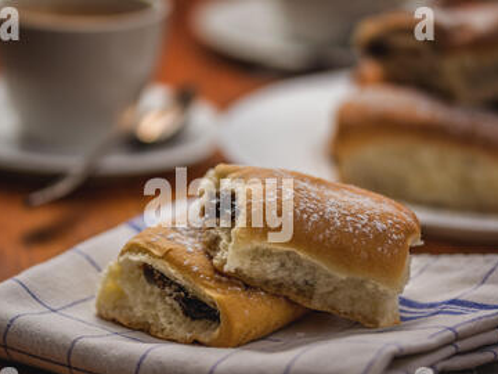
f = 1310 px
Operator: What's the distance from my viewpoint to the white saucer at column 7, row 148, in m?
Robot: about 0.629 m
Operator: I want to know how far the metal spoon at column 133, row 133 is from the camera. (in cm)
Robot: about 65.9 cm
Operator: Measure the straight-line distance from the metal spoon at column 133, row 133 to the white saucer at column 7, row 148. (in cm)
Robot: about 6.6 cm
